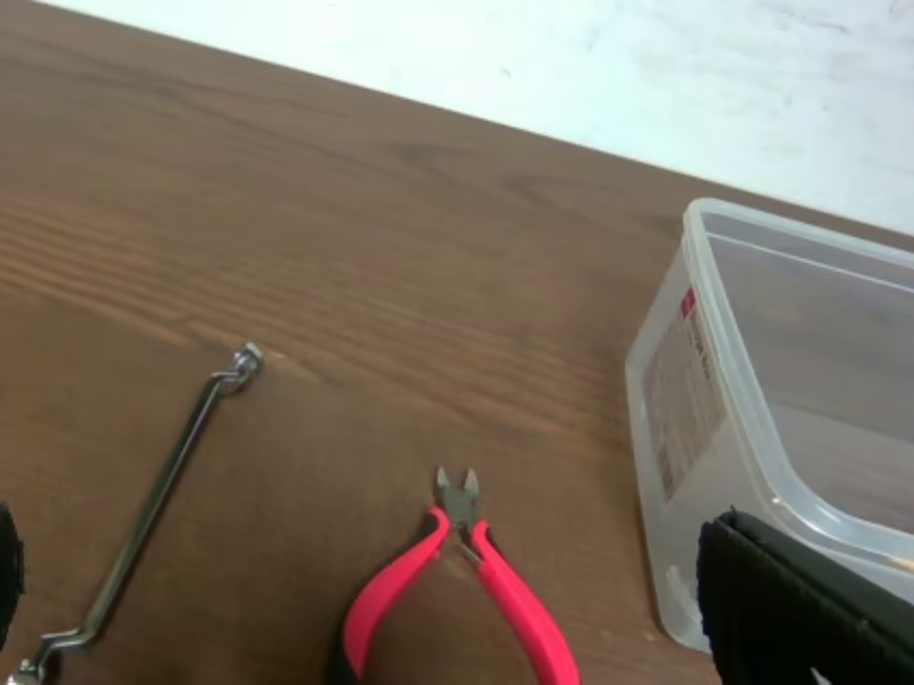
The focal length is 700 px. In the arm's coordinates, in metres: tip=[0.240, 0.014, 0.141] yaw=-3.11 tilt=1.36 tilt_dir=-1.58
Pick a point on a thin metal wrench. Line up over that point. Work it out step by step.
Thin metal wrench: at (225, 382)
Spot straight below the gripper: below the picture
Error right in the picture ~ -0.033 m
Error up in the picture ~ 0.168 m
Picture right, in the arm's axes = (cos(yaw), sin(yaw)) = (cos(-3.11), sin(-3.11)) = (-1.000, -0.032)
Picture up, in the arm's axes = (-sin(yaw), cos(yaw)) = (0.032, -1.000)
Move = error right * picture right + error up * picture up = -0.033 * (-1.000, -0.032) + 0.168 * (0.032, -1.000) = (0.038, -0.167) m
New position = tip + move = (0.240, 0.014) + (0.038, -0.167) = (0.278, -0.153) m
Distance to move = sqrt(0.038**2 + (-0.167)**2) = 0.171 m
Lined up already (within 0.02 m)? 0.171 >= 0.02, so no
